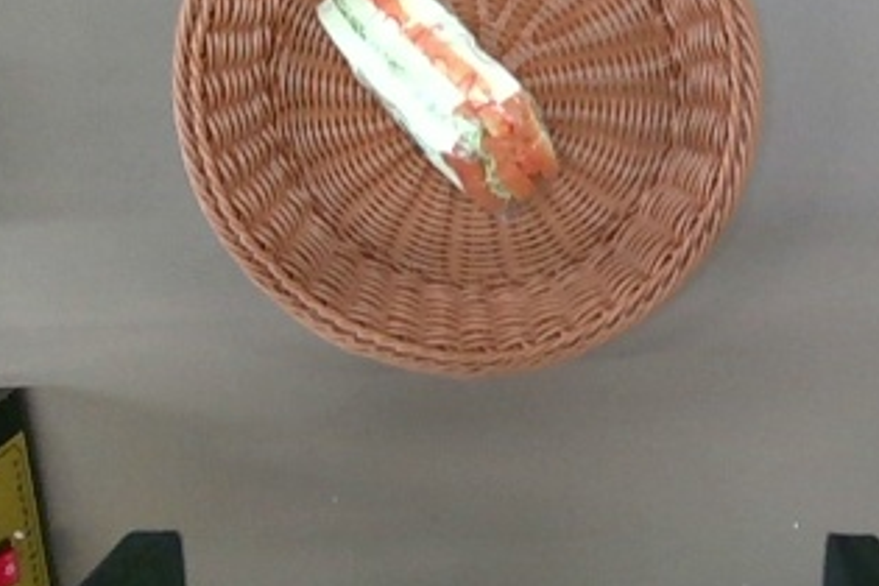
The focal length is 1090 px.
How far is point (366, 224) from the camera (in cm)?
59.3
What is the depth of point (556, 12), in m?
0.575
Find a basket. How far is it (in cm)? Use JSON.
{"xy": [269, 205], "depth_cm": 57.1}
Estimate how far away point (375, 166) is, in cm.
58.8
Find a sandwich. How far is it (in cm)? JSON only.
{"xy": [439, 73], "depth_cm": 48.6}
